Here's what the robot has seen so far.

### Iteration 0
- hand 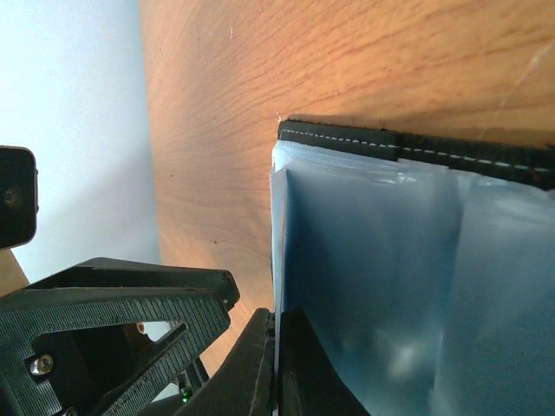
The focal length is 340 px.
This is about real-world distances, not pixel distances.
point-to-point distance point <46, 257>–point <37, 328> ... 21 inches
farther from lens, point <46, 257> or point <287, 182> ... point <46, 257>
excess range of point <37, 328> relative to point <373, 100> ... 1 inch

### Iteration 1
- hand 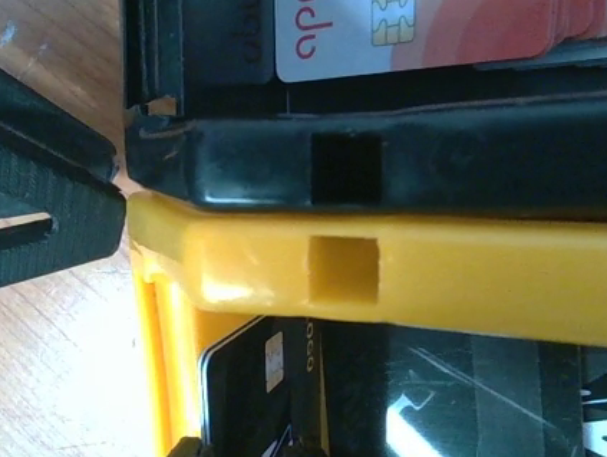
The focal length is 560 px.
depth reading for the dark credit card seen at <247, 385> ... 4 inches

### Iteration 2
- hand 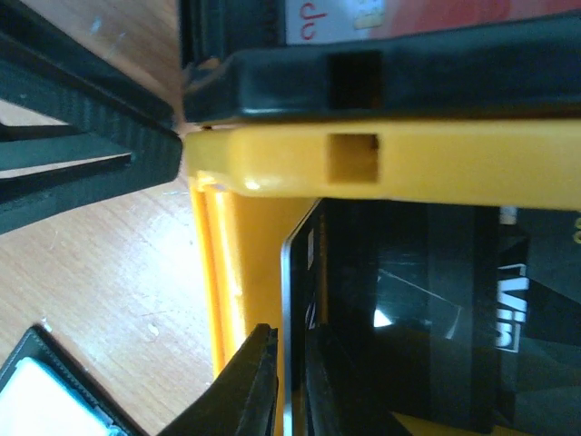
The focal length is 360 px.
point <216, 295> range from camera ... 4 inches
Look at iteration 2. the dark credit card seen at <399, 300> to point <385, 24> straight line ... 3 inches

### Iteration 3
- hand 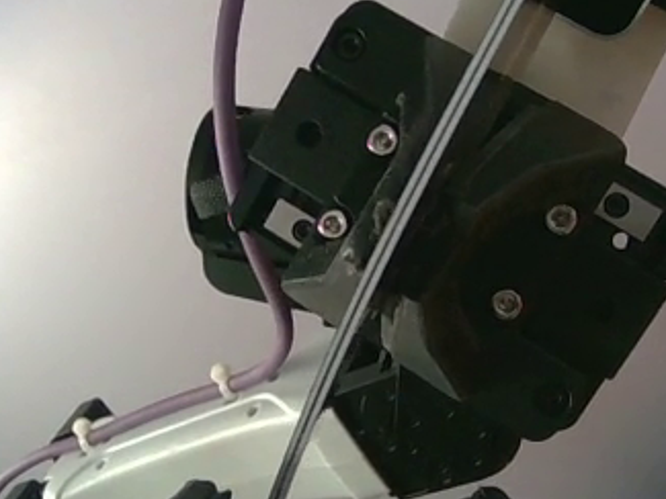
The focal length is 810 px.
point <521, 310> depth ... 7 inches

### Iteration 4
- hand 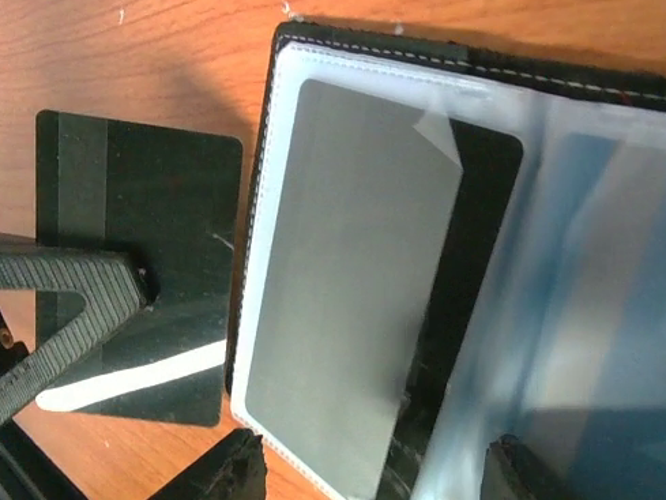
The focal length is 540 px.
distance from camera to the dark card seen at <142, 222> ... 6 inches
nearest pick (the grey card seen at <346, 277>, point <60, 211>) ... the grey card seen at <346, 277>
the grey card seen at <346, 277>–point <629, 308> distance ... 2 inches
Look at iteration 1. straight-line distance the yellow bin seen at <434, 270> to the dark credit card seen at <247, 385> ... 2 inches
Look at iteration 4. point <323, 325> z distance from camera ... 5 inches
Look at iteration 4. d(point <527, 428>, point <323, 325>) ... 2 inches
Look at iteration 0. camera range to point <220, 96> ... 8 inches
